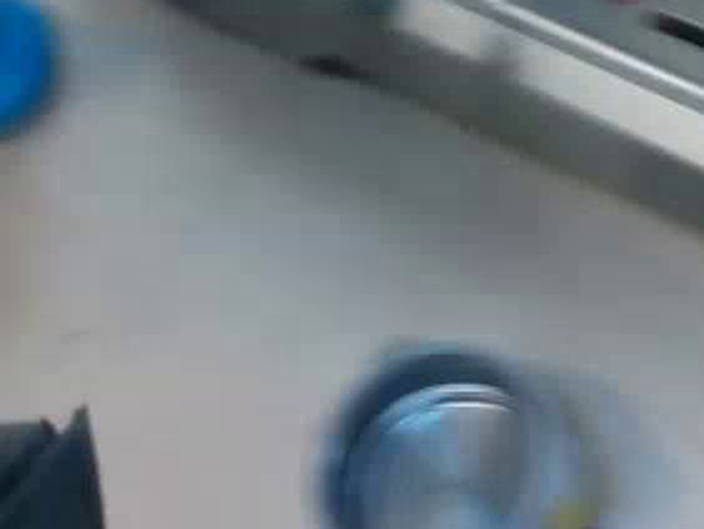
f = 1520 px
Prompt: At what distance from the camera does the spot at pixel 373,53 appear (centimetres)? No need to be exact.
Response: 41 centimetres

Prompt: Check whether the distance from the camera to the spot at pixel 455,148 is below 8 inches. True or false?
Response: false

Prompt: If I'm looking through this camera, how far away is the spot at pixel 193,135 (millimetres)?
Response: 460 millimetres

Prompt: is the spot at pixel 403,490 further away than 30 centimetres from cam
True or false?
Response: true

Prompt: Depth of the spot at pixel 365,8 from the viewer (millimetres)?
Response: 397 millimetres

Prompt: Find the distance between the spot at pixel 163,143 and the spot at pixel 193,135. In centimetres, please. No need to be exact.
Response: 1 centimetre

